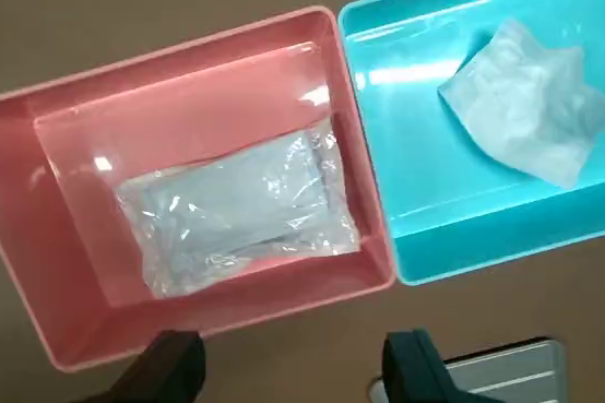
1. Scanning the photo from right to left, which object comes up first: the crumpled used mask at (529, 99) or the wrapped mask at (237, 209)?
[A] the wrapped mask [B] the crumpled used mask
B
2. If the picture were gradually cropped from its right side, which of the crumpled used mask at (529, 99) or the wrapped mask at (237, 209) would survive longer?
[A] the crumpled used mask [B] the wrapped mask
B
